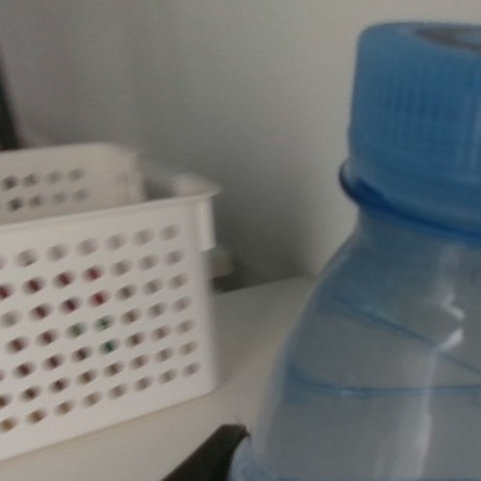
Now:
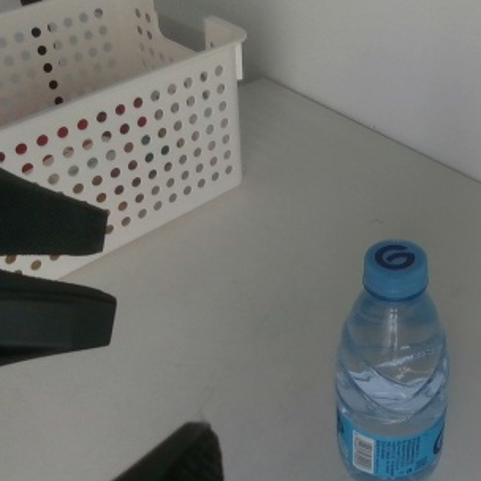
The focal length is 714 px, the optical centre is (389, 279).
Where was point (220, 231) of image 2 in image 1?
[154, 459]
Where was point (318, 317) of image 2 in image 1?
out of view
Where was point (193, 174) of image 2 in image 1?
[129, 369]
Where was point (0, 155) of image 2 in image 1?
out of view
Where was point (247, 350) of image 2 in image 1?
out of view
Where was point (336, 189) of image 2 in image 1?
hidden
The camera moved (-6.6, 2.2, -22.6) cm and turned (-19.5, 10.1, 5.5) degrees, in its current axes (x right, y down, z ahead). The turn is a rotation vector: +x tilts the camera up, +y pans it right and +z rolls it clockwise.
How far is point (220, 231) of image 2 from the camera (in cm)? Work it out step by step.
In image 1: (154, 459)
Lens distortion: small
Without the rotation = (154, 459) rotated by (19.5, -10.1, -5.5) degrees = (22, 245)
Parallax in x = 22 - 220 = -198 px
Pixels from centre = 22 - 389 = -367 px
Depth = (focal length · move right - pixels from centre · move ahead) / parallax = (714 · (-6.6) - (-367) · (-22.6)) / (-198) = (-4712.4 - 8294.2) / (-198) = -13006.6 / (-198) = 65.7 cm
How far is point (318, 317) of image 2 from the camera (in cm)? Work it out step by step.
In image 1: out of view, so can't triangulate
Estimated depth ≈ 57.6 cm
